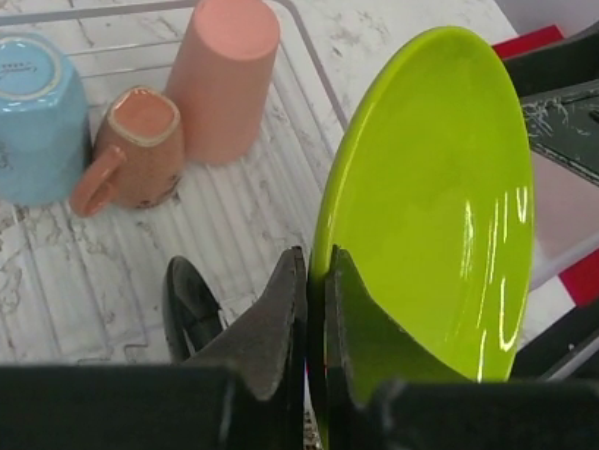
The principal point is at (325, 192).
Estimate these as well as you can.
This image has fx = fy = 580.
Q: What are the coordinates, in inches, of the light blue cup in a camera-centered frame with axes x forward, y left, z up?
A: 13.1, 7.1, 2.1
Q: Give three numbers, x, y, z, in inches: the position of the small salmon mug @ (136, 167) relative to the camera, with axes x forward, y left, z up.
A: 15.6, 5.1, 0.7
